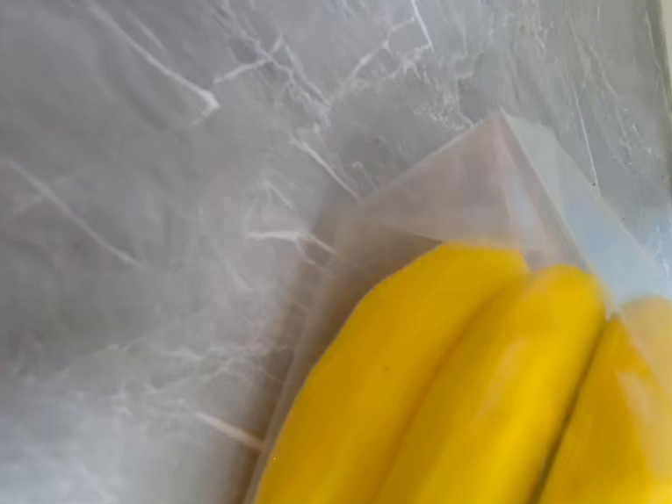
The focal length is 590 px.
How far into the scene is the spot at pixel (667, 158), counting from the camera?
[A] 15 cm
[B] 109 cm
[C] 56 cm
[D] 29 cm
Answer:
D
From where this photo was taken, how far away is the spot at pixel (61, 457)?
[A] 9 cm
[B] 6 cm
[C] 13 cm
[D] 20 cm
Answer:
C
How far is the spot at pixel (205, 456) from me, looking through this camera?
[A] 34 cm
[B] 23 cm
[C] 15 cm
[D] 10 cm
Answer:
C
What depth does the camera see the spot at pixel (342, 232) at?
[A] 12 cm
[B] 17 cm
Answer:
B
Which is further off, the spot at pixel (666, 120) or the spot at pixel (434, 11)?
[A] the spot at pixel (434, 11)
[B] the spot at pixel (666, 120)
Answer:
B
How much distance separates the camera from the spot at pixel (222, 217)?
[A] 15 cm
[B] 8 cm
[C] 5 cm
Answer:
A
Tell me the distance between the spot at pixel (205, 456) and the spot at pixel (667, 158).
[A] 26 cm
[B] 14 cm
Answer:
A
